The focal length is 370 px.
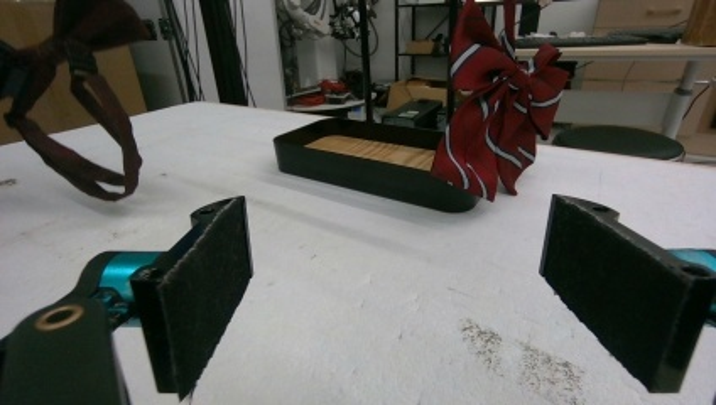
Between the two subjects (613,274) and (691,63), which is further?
(691,63)

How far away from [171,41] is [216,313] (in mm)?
2327

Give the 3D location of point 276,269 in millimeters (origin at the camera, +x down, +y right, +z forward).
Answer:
(40, -49, 219)

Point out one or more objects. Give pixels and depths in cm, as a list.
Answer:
- tray (372, 172): 29.3 cm

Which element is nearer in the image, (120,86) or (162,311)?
(162,311)

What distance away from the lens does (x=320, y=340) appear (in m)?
0.170

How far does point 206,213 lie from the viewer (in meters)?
0.084

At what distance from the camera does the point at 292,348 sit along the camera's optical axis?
0.545 ft

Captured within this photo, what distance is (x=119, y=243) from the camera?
252mm

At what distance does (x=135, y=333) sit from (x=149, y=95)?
247.2 cm

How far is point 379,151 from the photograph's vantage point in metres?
0.367

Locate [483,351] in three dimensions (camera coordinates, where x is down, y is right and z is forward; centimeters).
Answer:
(6.5, 5.5, 15.9)

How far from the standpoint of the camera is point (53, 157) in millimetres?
272

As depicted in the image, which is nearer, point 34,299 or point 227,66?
point 34,299

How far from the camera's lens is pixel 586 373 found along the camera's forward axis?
0.147 meters

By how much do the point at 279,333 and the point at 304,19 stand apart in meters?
2.869

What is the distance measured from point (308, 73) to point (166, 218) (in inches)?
119.35

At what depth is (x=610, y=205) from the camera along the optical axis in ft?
0.884
